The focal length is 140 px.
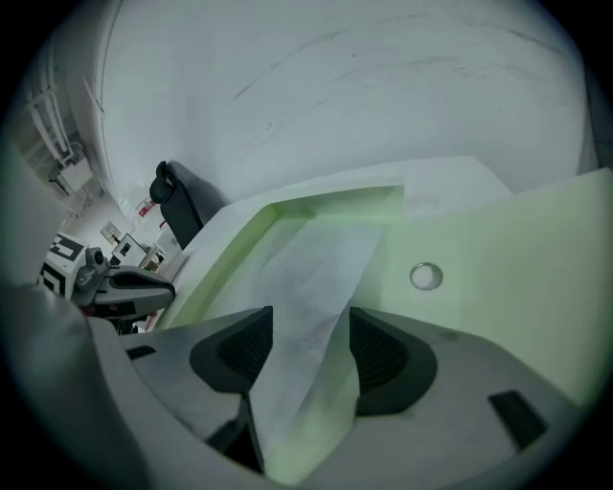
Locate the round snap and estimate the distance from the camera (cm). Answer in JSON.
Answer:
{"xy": [425, 277], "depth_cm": 11.7}

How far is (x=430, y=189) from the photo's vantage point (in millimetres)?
183

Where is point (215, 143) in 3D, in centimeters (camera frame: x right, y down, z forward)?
(-34.9, -37.0, 42.7)

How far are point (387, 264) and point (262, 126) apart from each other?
470mm

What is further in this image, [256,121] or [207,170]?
[207,170]

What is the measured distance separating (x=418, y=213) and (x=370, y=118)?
0.880 ft

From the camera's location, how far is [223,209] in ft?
2.026

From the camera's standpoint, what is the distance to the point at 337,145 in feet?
1.112

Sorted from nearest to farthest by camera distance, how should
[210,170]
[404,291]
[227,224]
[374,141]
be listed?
[404,291], [374,141], [227,224], [210,170]

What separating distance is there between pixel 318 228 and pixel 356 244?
0.229 feet

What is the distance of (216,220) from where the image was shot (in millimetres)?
539

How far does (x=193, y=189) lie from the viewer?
0.683 meters

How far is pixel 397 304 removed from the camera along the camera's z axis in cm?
11.7

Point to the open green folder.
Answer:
(497, 250)

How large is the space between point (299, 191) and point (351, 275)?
0.921 feet

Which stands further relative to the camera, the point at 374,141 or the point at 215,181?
the point at 215,181

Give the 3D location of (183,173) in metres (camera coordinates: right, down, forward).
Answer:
(-0.682, -0.371, 0.604)

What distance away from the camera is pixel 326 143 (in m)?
0.343

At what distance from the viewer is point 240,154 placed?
44.3 cm
